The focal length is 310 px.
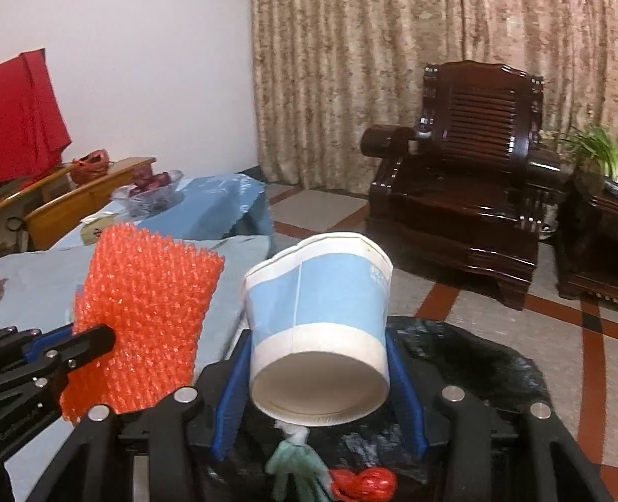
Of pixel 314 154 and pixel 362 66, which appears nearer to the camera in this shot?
pixel 362 66

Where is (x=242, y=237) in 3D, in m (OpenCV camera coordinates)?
(-0.140, -0.028, 0.644)

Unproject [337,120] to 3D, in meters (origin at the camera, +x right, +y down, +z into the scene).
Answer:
(0.206, -0.986, 2.170)

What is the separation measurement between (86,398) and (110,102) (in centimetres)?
209.1

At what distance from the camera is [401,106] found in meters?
1.846

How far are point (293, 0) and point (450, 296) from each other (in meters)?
2.388

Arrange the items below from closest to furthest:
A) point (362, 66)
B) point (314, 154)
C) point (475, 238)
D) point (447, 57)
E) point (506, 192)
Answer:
point (475, 238) → point (506, 192) → point (447, 57) → point (362, 66) → point (314, 154)

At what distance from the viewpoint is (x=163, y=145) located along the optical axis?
6.448 feet

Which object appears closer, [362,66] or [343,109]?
[362,66]

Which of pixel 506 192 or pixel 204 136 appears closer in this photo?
pixel 506 192

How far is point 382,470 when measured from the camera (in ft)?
0.982

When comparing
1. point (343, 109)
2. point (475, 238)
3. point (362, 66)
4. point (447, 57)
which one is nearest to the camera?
point (475, 238)

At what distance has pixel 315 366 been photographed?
0.093m

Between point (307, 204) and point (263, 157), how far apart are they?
83.6cm

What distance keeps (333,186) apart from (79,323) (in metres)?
2.388

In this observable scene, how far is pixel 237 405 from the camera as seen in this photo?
8.6 cm

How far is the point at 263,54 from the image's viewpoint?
2270 millimetres

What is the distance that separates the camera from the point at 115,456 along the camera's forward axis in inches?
2.16

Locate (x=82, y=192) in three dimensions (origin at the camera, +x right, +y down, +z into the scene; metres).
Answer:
(-1.160, -0.301, 1.244)

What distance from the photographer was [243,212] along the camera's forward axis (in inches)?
44.01

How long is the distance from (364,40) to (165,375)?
2273 millimetres

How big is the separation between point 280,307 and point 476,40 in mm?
1948

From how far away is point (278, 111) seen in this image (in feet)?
7.980
